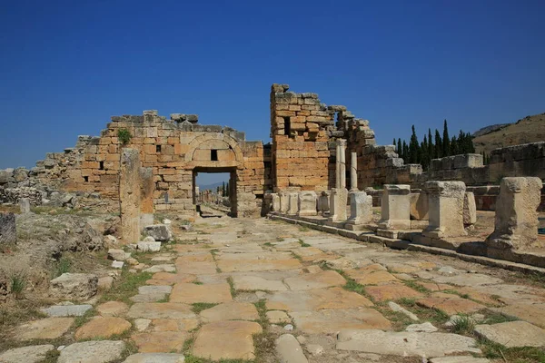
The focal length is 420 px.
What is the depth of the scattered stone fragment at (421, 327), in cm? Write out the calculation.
Edge pixels: (404, 329), (438, 329)
True size ≈ 27.0 cm
Size in the image = 438 - 404 = 34 px
Distance from the camera = focal length * true size / size in the image = 420 * 27.0 / 34 = 333.5 cm
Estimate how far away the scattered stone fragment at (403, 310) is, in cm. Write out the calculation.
Edge pixels: (387, 304), (419, 319)
True size ≈ 32.9 cm
Size in the image = sqrt((419 - 387)^2 + (319 - 304)^2) = 35 px
Distance from the camera = focal length * true size / size in the image = 420 * 32.9 / 35 = 394.8 cm
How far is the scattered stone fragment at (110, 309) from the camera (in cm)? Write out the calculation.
Edge pixels: (96, 308), (128, 308)
True size ≈ 30.5 cm
Size in the image = 128 - 96 = 32 px
Distance from the camera = focal length * true size / size in the image = 420 * 30.5 / 32 = 400.3 cm
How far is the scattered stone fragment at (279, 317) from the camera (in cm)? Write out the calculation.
Edge pixels: (266, 317), (289, 317)
True size ≈ 20.8 cm
Size in the image = 289 - 266 = 23 px
Distance from the camera = focal length * true size / size in the image = 420 * 20.8 / 23 = 379.8 cm
